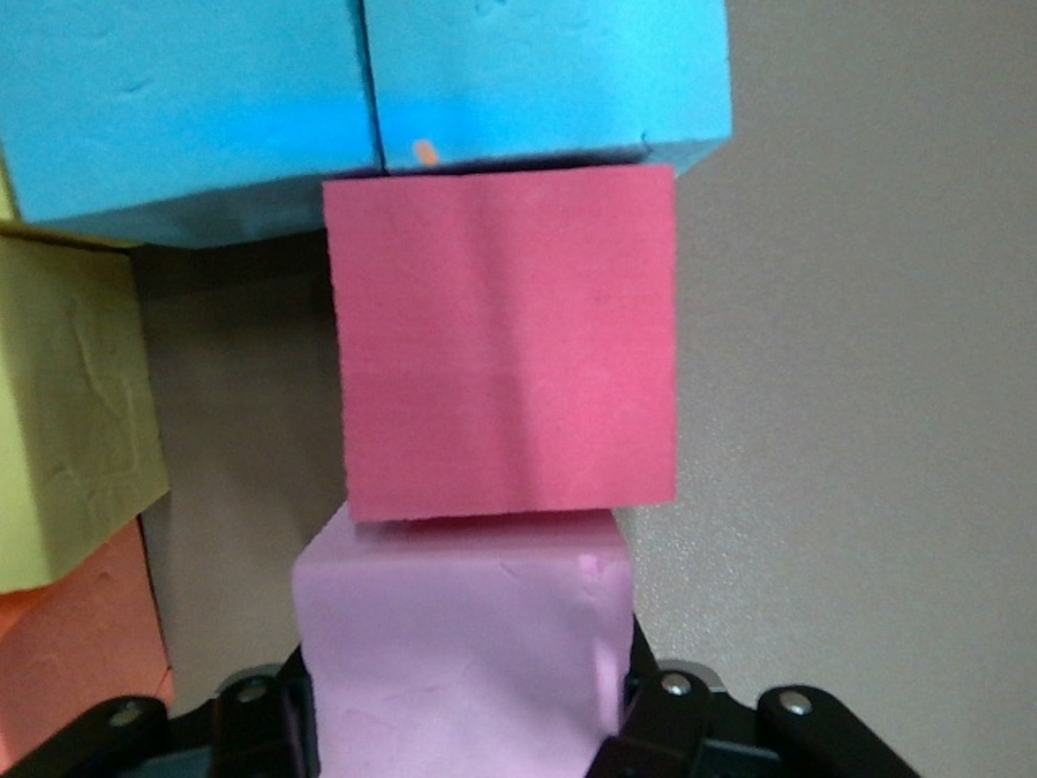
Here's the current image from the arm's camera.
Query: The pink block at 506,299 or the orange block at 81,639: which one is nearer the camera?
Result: the pink block
